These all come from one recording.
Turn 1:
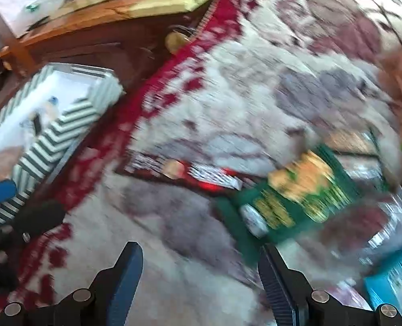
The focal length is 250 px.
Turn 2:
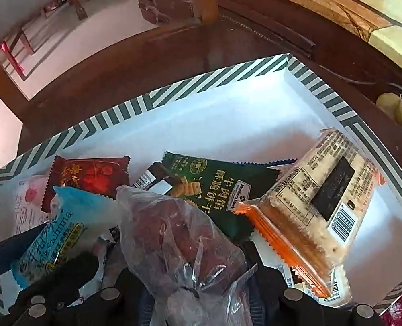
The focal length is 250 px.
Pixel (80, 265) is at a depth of 10.9 cm.
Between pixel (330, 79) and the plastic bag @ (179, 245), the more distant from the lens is pixel (330, 79).
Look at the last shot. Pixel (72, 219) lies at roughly 10.9 cm from the camera.
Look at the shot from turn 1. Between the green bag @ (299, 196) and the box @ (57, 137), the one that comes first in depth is the green bag.
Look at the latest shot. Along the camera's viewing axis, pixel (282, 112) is 22.0 cm out.
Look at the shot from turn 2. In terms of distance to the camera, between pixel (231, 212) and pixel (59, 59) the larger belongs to pixel (59, 59).
